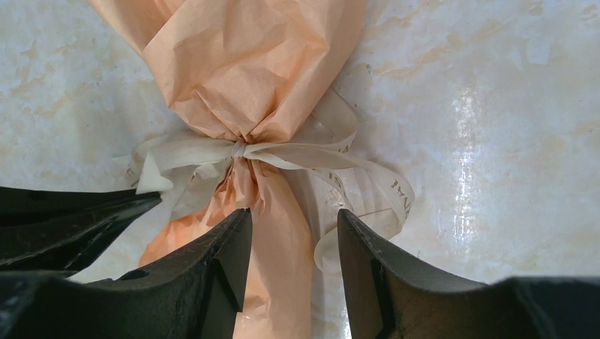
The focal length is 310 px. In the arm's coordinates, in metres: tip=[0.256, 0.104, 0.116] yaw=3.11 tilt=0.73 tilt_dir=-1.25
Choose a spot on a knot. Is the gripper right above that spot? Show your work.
Knot: pixel (238, 150)
Going straight down, the gripper lands at: (331, 173)
Offset right in the image ≈ -0.056 m
Offset up in the image ≈ 0.023 m
Image right, in the arm's axes = (cos(yaw), sin(yaw)) = (cos(3.11), sin(3.11)) = (-1.000, 0.032)
Image up, in the arm's axes = (-sin(yaw), cos(yaw)) = (-0.032, -1.000)
Move = offset right × image right + offset up × image up = -0.056 × (-1.000, 0.032) + 0.023 × (-0.032, -1.000) = (0.055, -0.025) m
Goal = tip + move = (0.256, 0.104) + (0.055, -0.025) = (0.311, 0.079) m
Length of the move = √(0.055² + (-0.025)²) = 0.060 m
Lined up (within 0.02 m)? 0.060 ≥ 0.02, so no
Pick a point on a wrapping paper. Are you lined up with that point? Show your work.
Wrapping paper: pixel (244, 58)
Going straight down, the gripper lands at: (331, 173)
Offset right in the image ≈ -0.046 m
Offset up in the image ≈ 0.082 m
Image right, in the arm's axes = (cos(yaw), sin(yaw)) = (cos(3.11), sin(3.11)) = (-1.000, 0.032)
Image up, in the arm's axes = (-sin(yaw), cos(yaw)) = (-0.032, -1.000)
Move = offset right × image right + offset up × image up = -0.046 × (-1.000, 0.032) + 0.082 × (-0.032, -1.000) = (0.043, -0.083) m
Goal = tip + move = (0.256, 0.104) + (0.043, -0.083) = (0.299, 0.021) m
Length of the move = √(0.043² + (-0.083)²) = 0.093 m
Lined up (within 0.02 m)? 0.093 ≥ 0.02, so no
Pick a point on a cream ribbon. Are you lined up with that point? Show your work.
Cream ribbon: pixel (182, 150)
Going straight down, the gripper lands at: (331, 173)
Offset right in the image ≈ -0.095 m
Offset up in the image ≈ 0.022 m
Image right, in the arm's axes = (cos(yaw), sin(yaw)) = (cos(3.11), sin(3.11)) = (-1.000, 0.032)
Image up, in the arm's axes = (-sin(yaw), cos(yaw)) = (-0.032, -1.000)
Move = offset right × image right + offset up × image up = -0.095 × (-1.000, 0.032) + 0.022 × (-0.032, -1.000) = (0.094, -0.025) m
Goal = tip + move = (0.256, 0.104) + (0.094, -0.025) = (0.350, 0.079) m
Length of the move = √(0.094² + (-0.025)²) = 0.097 m
Lined up (within 0.02 m)? 0.097 ≥ 0.02, so no
